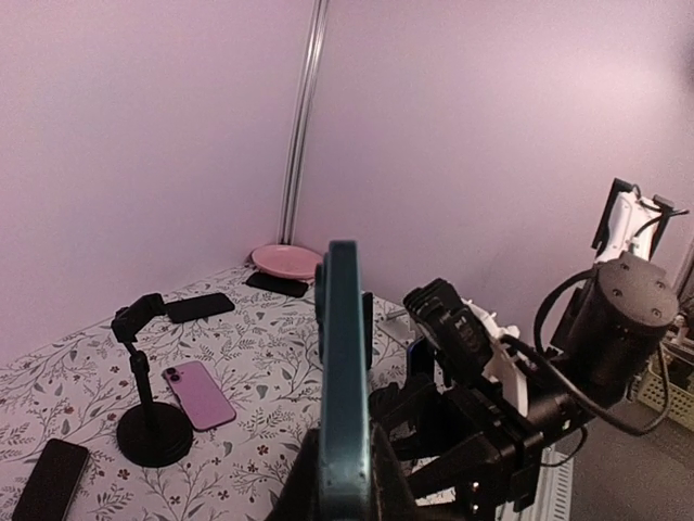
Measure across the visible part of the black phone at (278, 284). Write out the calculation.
True span ≈ 14.6 cm
Endpoints: (250, 277), (306, 291)
Span in pixels = √((306 − 250)² + (291 − 277)²) = 58 px
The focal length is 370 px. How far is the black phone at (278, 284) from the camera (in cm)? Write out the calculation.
Distance from the camera = focal length × true span / span in pixels = 370 × 14.6 / 58 = 93.1 cm
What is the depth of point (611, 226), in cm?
34.4
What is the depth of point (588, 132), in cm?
62.6
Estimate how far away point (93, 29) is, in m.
0.424
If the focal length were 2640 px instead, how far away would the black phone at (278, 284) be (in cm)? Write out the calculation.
Distance from the camera = focal length × true span / span in pixels = 2640 × 14.6 / 58 = 664.6 cm
